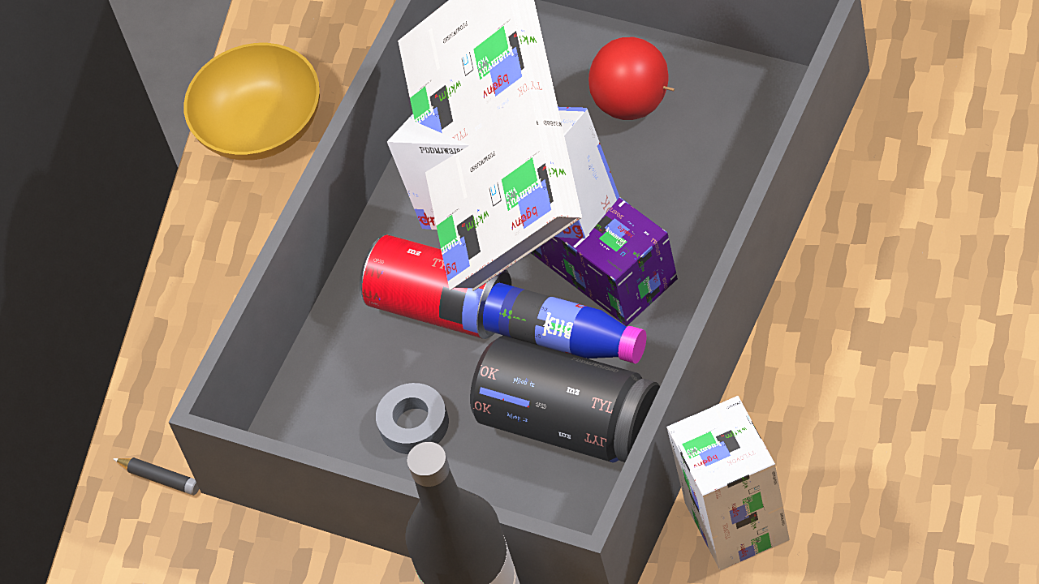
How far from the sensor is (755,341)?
9.987 ft

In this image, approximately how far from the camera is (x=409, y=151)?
9.956 ft

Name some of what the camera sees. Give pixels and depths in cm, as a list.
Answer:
- bowl [252, 100]: 327.5 cm
- book [504, 127]: 294.9 cm

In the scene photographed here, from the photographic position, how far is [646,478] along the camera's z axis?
287.7 cm

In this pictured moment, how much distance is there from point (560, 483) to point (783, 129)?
36.2 centimetres

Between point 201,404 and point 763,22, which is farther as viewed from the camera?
point 763,22

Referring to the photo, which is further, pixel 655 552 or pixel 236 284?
pixel 236 284

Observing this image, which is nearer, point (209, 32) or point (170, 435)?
point (170, 435)

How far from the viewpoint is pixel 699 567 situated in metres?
2.929

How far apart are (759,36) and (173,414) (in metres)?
0.657

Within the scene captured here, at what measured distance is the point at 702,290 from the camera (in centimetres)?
307.9

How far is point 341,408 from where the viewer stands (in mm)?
3071

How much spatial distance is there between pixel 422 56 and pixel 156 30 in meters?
1.567

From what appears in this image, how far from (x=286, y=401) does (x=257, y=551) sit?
149 millimetres

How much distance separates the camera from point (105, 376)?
3.739 meters

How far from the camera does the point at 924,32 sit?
3.200m

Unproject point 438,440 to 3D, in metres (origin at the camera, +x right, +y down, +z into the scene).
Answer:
(-0.070, 0.130, 3.032)

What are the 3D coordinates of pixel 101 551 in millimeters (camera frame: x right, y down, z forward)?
(-364, 226, 3032)
